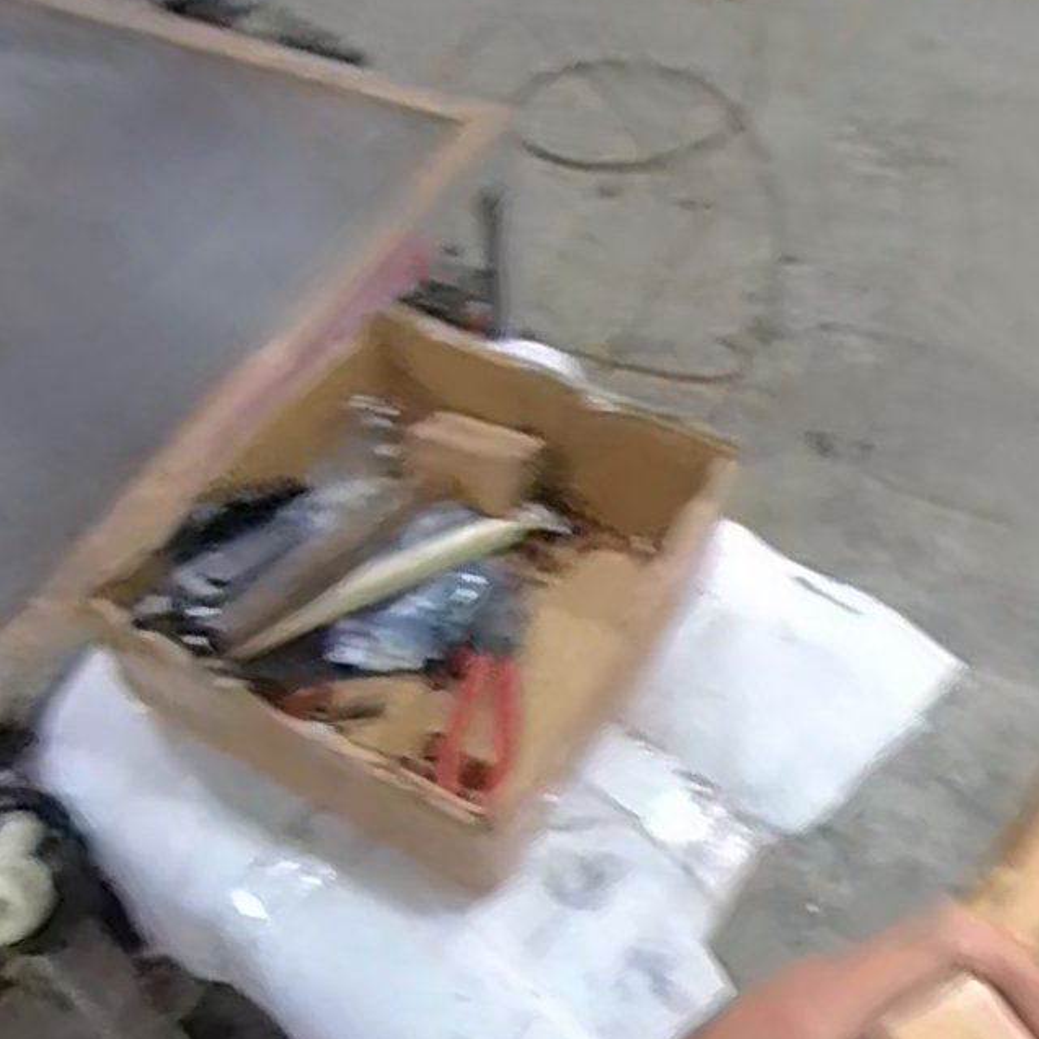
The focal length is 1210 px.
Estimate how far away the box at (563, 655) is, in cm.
79.9
